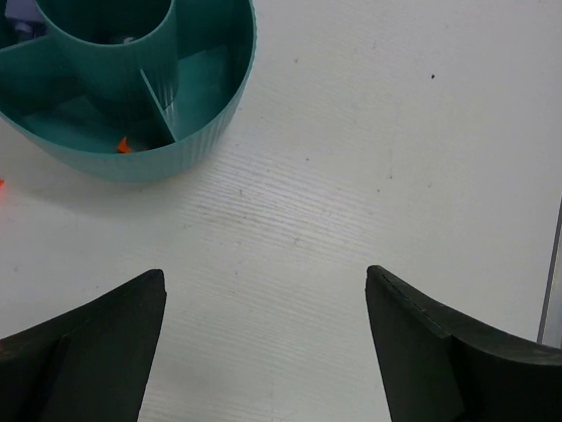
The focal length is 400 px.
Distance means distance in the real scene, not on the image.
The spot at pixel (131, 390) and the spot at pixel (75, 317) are 3 cm apart.
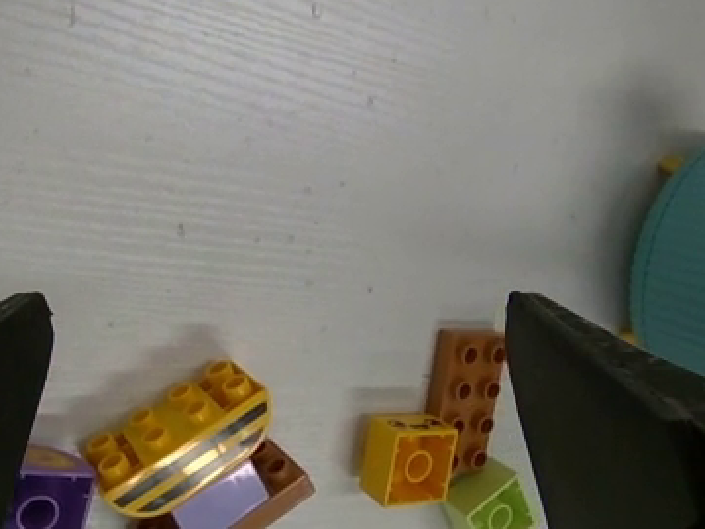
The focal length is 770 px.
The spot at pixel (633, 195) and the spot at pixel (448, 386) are 14 cm apart.
